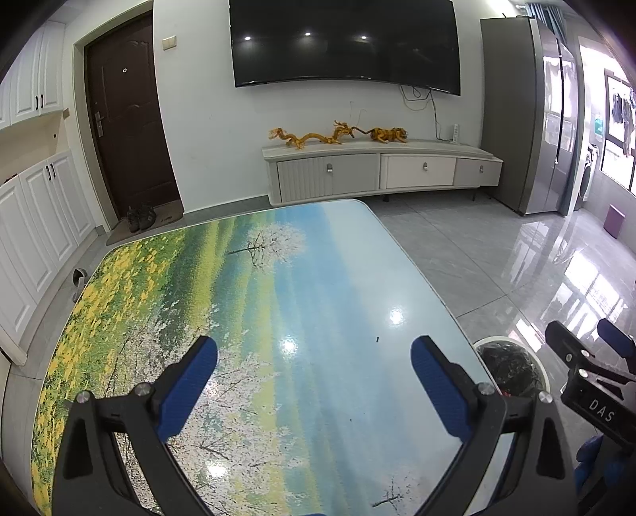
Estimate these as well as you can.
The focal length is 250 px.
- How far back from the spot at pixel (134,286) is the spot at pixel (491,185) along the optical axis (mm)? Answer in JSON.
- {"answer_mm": 1200}
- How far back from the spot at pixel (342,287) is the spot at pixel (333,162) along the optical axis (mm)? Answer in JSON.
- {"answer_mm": 921}
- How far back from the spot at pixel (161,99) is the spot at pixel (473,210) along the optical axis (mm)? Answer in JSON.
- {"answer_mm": 490}
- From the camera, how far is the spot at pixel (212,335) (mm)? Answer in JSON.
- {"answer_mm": 246}
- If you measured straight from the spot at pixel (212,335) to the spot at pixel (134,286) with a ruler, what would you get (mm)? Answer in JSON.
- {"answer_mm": 199}
